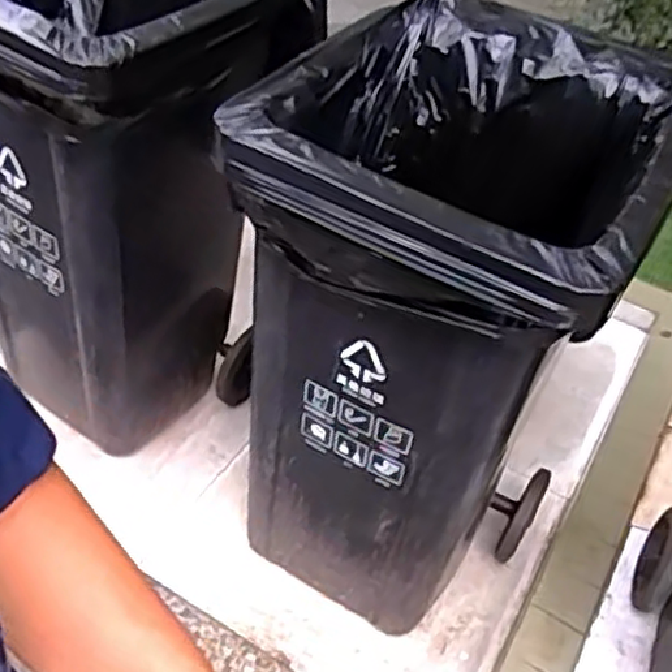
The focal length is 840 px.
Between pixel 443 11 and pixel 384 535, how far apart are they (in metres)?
0.739

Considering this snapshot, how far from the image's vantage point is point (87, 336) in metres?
1.381

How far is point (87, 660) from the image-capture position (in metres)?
0.362

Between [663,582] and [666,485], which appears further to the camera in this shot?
[666,485]

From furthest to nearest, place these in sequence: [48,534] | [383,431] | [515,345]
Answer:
[383,431], [515,345], [48,534]

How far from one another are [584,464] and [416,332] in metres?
0.961

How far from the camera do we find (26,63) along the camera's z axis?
3.187ft

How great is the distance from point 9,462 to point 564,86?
935 millimetres

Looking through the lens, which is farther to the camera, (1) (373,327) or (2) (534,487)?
(2) (534,487)

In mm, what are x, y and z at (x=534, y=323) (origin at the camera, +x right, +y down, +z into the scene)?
(198, -12, 846)

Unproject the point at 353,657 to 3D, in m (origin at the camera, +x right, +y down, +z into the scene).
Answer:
(0.028, 0.532, 1.403)

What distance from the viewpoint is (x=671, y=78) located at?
104.6 cm

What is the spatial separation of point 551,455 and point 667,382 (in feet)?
1.177

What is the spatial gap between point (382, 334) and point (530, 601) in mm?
744

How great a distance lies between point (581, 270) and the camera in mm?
776

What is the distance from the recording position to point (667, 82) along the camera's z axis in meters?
1.046

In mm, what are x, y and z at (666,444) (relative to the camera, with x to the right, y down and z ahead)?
(684, 225, 1774)

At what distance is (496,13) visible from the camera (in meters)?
1.129

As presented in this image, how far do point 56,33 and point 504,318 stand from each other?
0.602 metres

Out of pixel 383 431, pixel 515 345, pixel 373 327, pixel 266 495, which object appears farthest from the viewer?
pixel 266 495

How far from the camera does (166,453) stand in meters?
1.639

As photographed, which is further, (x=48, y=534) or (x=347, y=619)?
(x=347, y=619)

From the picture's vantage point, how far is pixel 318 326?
40.62 inches
